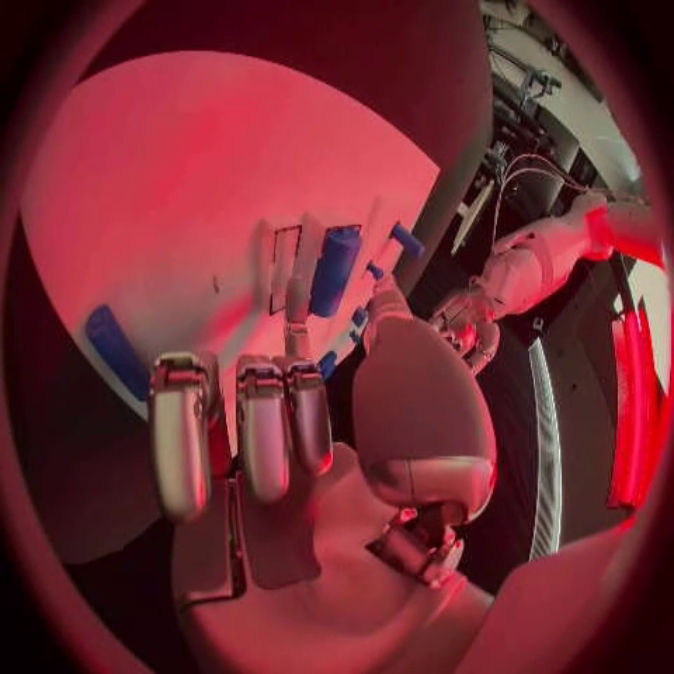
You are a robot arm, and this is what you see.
depth of the spot at (280, 245) (centimeters)	10.3
the spot at (232, 240) vs the blue cylinder at (334, 271) nearer camera	spot at (232, 240)
further back: the spot at (368, 146) or the spot at (378, 261)	spot at (378, 261)
camera-to-spot at (205, 320) distance (centimeters)	10.5
direct distance the spot at (222, 207)–the blue cylinder at (334, 271) (centimeters)	8.2
the spot at (205, 320) to the spot at (280, 245) straight line (centimeters)	6.1
the spot at (222, 207) depth from viewpoint (centimeters)	7.5
estimated depth of the spot at (240, 141) (centimeters)	6.2
